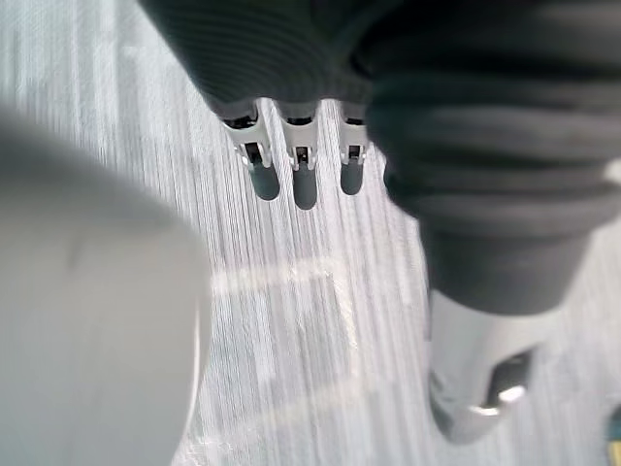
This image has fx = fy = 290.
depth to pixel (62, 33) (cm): 45
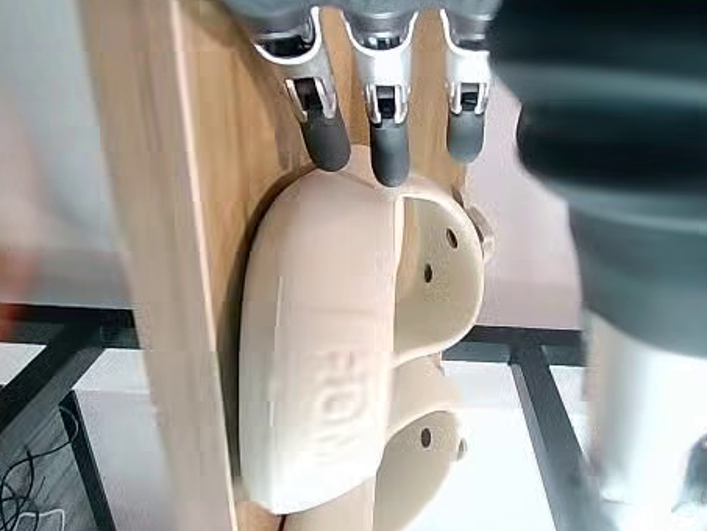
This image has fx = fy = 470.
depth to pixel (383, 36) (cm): 11
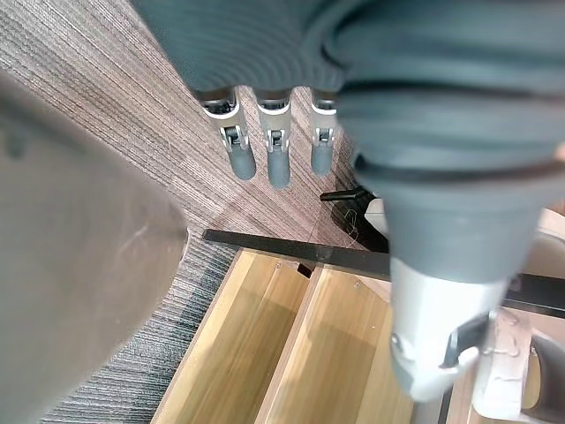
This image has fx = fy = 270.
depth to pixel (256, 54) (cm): 6
